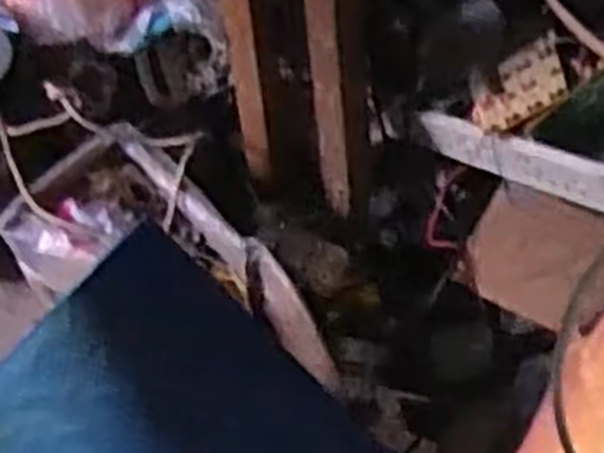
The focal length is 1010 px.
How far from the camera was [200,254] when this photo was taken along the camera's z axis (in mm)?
1112

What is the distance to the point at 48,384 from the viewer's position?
32.16 inches

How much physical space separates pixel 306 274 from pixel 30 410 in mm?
379

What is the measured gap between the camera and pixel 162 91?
133.6 cm

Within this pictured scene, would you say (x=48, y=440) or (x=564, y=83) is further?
(x=564, y=83)

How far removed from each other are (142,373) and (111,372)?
29 millimetres

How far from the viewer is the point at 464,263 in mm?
1025

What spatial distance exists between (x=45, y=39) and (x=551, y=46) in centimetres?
69.8

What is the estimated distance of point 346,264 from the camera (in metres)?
1.133

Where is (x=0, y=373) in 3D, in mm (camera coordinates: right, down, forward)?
(-238, 116, 802)

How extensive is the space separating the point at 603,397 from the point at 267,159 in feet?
2.875

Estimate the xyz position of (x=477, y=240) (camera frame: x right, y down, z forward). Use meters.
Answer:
(0.174, 0.013, 1.014)

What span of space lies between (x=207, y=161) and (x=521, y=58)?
510 mm

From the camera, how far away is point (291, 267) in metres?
1.091

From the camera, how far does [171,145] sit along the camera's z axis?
1.156 m

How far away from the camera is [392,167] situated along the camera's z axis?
3.940 ft

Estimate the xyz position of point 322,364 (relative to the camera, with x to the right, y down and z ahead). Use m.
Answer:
(0.019, 0.135, 0.996)

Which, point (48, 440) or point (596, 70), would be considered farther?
point (596, 70)

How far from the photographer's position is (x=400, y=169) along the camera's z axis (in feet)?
3.941

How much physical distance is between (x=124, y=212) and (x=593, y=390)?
0.829 m
